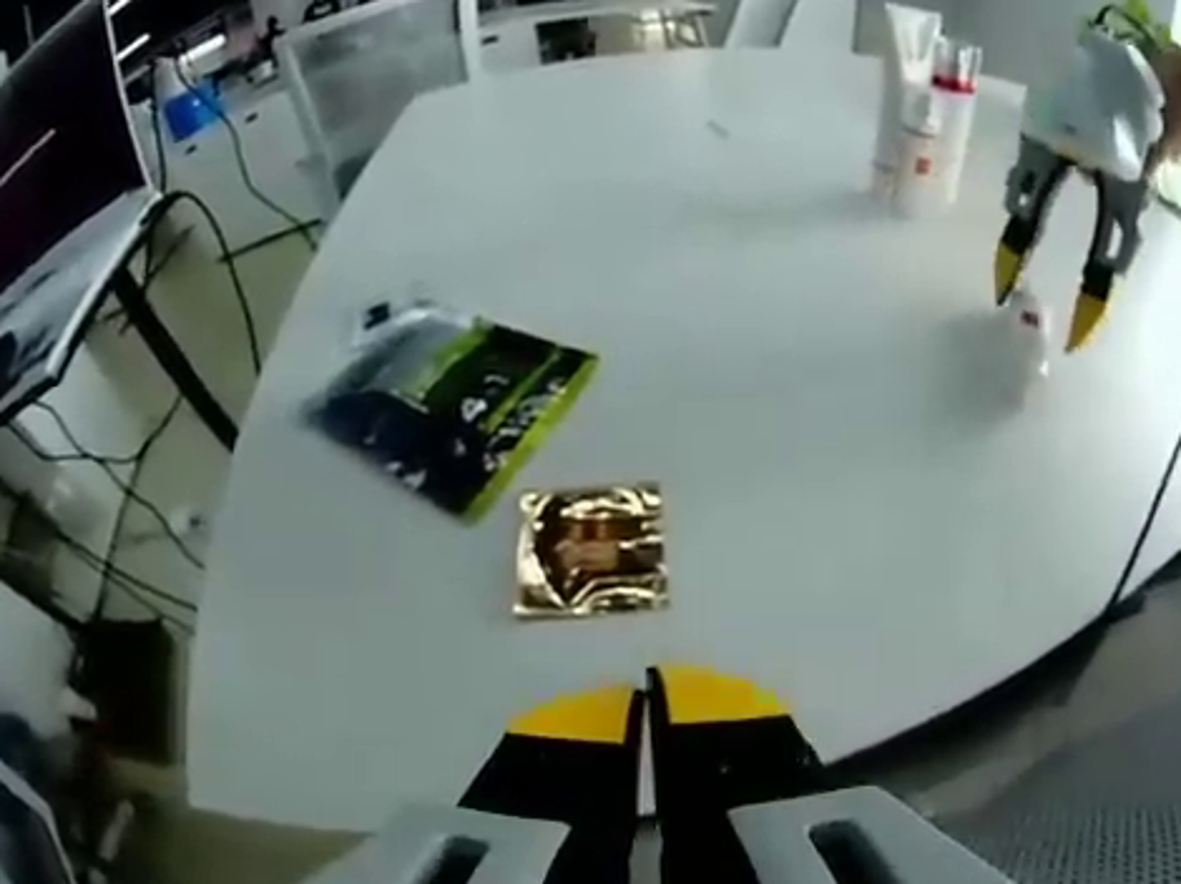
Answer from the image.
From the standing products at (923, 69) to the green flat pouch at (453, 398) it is 17 inches.
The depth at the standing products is 13 inches.
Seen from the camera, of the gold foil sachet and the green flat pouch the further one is the green flat pouch.
